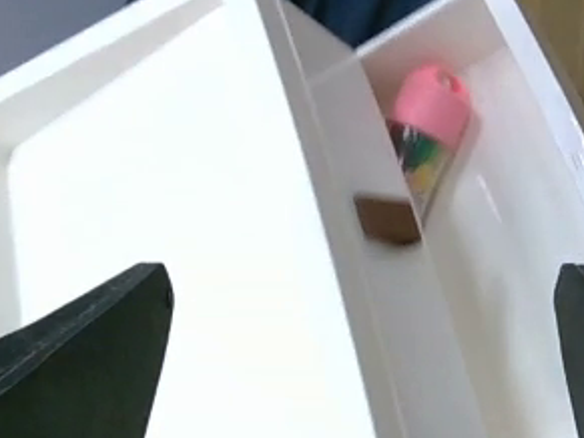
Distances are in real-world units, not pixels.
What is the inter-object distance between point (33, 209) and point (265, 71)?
0.522ft

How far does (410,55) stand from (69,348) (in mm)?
361

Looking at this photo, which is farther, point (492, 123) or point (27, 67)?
point (492, 123)

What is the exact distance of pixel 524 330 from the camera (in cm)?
41.1

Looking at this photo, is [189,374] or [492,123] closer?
[189,374]

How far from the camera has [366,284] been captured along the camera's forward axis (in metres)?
0.308

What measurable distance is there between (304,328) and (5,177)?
21.5 cm

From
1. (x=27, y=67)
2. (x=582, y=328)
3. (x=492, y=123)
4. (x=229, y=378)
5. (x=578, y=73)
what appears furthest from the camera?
(x=578, y=73)

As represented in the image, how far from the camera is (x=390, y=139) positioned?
17.35 inches

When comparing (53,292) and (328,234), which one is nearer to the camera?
(328,234)

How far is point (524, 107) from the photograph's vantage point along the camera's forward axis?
1.437ft

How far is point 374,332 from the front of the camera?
0.297m

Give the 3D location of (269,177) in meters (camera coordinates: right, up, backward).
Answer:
(-0.008, 0.017, -0.326)

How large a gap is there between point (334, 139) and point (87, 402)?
24.7cm

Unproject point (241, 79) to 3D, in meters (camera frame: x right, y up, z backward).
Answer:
(-0.021, 0.062, -0.350)

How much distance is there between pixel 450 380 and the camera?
0.336 meters

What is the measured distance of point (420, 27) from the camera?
0.421m

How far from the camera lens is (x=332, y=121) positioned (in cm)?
35.6

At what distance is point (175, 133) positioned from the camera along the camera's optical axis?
374 mm

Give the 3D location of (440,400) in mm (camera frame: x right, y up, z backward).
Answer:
(61, -74, -320)

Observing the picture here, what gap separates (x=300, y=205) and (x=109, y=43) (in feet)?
0.479

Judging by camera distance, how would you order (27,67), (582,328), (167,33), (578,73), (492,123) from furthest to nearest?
(578,73) → (492,123) → (27,67) → (167,33) → (582,328)

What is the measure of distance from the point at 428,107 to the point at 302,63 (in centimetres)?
10.2
